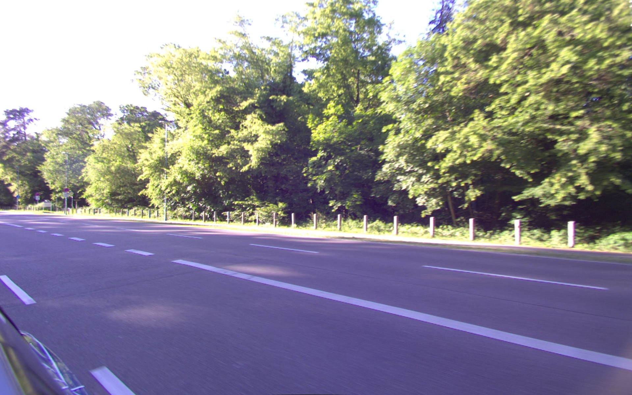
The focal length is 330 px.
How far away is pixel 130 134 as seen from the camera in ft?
128

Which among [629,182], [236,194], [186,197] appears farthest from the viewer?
[186,197]

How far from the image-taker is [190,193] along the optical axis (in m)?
27.5

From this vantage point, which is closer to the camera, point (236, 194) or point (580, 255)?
point (580, 255)

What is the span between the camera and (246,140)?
23.9 meters

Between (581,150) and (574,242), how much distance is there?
3.16 meters

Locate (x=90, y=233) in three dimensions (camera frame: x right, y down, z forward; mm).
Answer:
(-9835, 1616, 14660)

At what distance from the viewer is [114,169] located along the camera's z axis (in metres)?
35.4

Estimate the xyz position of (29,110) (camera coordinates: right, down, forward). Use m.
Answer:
(-60.31, -17.87, 70.30)

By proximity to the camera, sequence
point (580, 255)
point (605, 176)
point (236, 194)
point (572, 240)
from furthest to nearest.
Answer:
1. point (236, 194)
2. point (572, 240)
3. point (605, 176)
4. point (580, 255)

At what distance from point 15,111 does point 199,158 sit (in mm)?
71851

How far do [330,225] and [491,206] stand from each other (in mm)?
10374

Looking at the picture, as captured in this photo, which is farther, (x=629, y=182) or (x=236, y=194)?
(x=236, y=194)

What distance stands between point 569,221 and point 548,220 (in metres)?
0.91

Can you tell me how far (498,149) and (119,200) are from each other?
4404cm

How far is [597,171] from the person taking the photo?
1046 centimetres

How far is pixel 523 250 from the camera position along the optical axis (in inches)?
359

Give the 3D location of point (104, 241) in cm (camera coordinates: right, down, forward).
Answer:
(-742, 157, 1179)

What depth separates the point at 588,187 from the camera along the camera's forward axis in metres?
10.9

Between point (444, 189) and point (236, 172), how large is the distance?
13.6 m

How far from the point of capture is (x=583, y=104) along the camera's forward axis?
9.93 metres

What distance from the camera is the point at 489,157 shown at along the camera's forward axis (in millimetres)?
13187
